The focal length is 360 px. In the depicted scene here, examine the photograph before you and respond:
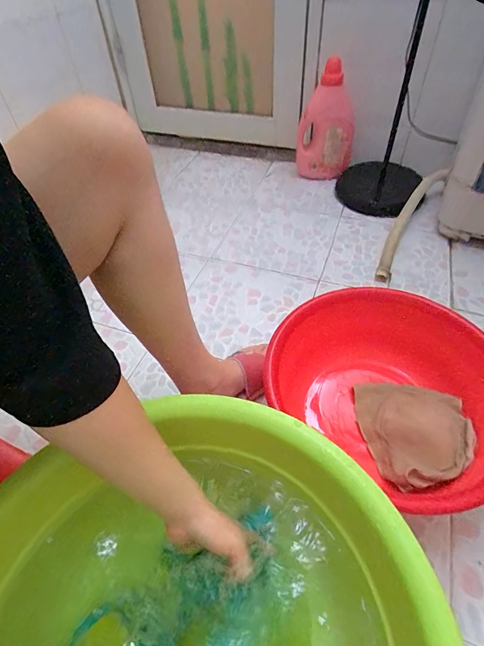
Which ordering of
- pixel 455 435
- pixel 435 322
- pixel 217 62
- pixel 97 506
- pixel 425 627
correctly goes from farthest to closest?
1. pixel 217 62
2. pixel 435 322
3. pixel 455 435
4. pixel 97 506
5. pixel 425 627

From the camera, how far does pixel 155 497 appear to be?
1.248 feet

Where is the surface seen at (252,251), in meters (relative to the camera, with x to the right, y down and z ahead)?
(0.028, -0.191, 0.979)

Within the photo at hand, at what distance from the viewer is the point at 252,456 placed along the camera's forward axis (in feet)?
1.587

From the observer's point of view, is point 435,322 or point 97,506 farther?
point 435,322

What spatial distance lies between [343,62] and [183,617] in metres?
1.015

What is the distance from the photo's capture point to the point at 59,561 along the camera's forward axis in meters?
0.431

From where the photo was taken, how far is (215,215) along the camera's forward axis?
108.4 cm

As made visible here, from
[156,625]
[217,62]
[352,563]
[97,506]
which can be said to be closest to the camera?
[156,625]

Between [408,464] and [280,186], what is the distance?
0.848 meters

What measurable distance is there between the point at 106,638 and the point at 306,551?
23.2 cm

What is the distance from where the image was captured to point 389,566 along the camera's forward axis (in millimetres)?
374

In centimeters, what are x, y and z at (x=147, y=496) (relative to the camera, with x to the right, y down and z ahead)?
(-9.9, 18.1, 37.9)

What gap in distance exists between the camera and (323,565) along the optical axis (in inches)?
16.76

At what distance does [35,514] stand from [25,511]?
12 mm

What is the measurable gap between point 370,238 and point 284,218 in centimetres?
23.6

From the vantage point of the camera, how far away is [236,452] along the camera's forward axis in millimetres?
489

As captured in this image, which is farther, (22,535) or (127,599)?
(22,535)

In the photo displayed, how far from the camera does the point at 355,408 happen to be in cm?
67.0

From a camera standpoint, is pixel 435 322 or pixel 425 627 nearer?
pixel 425 627

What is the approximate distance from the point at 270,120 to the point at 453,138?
1.757 ft

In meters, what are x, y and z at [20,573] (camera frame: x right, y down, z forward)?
(-0.252, 0.285, 0.414)

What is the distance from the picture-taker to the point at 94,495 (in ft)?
1.564
